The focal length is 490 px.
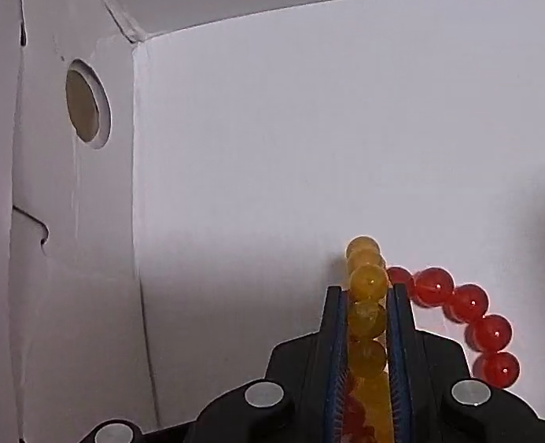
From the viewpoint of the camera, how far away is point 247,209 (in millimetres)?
188

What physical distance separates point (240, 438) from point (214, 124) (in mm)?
152

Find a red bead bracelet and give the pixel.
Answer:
[468,310]

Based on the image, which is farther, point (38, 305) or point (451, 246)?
point (451, 246)

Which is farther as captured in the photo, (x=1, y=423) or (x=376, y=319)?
(x=376, y=319)

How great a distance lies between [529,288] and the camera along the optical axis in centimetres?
16.2

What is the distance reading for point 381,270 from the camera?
127 millimetres

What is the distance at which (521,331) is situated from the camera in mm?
158

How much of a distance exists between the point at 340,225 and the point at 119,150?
9.4 centimetres

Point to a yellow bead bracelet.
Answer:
[367,294]

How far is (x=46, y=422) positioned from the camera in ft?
0.348

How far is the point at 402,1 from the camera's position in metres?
0.204

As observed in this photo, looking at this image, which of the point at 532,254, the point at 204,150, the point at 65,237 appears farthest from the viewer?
the point at 204,150

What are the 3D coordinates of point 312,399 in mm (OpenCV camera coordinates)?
(6, 31, 80)

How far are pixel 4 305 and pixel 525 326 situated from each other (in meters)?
0.167

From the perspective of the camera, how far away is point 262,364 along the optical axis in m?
0.172

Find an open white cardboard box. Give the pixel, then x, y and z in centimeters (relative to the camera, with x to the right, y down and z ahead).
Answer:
(409, 113), at (5.5, -4.4, 18.8)

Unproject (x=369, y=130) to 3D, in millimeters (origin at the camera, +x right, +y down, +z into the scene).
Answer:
(38, -37, 189)

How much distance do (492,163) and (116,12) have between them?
0.175m

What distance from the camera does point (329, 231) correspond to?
0.593 ft
